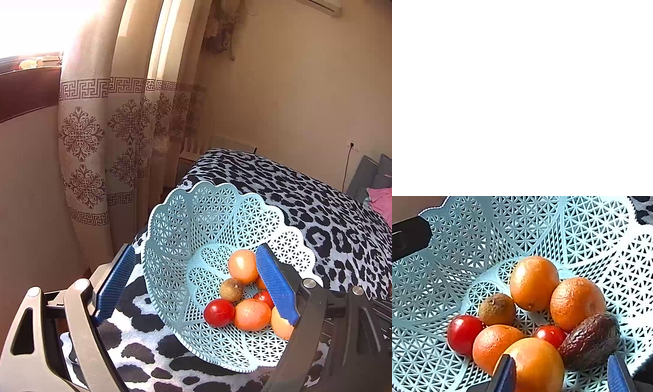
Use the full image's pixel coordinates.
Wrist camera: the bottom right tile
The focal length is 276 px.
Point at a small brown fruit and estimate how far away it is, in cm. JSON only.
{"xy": [497, 310], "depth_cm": 19.2}
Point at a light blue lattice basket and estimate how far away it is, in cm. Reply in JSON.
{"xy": [421, 304], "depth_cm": 20.8}
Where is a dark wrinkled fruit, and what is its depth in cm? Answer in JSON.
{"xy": [590, 341], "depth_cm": 14.8}
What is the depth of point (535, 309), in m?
0.199
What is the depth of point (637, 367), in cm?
13.2
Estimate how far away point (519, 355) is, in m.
0.136
